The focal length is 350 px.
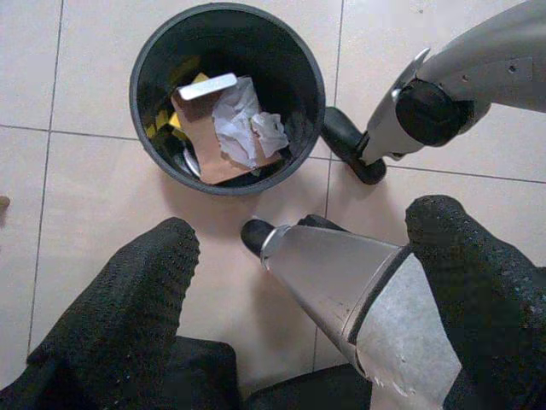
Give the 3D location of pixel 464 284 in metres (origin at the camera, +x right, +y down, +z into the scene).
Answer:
(0.042, 0.017, 0.077)

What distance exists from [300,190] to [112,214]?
0.362 metres

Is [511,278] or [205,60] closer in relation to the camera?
[511,278]

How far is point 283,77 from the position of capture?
1.771 ft

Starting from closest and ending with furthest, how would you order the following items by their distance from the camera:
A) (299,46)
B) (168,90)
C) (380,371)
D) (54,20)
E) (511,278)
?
(511,278) < (380,371) < (299,46) < (168,90) < (54,20)

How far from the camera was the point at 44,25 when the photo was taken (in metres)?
0.639

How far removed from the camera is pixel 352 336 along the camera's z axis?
0.172 meters

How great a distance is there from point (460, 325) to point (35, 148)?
2.470 ft

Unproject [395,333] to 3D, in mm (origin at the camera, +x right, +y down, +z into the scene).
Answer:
(52, 56, 154)

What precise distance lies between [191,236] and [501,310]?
0.077m

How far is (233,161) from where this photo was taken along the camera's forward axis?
585 millimetres

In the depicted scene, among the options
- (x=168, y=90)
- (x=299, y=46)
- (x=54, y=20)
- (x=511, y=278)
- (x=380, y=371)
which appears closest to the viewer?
(x=511, y=278)

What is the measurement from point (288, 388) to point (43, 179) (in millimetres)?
578

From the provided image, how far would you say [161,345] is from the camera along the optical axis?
0.079m

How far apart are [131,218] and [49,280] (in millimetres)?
188

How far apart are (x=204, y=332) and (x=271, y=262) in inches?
15.33

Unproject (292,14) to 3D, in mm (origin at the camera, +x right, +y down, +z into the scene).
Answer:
(30, -384, 687)

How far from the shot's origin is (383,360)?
0.503 feet

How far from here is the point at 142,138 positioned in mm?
426

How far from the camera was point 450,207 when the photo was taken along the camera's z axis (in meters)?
0.087

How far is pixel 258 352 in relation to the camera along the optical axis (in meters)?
0.678

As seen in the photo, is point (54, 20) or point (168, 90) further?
point (54, 20)
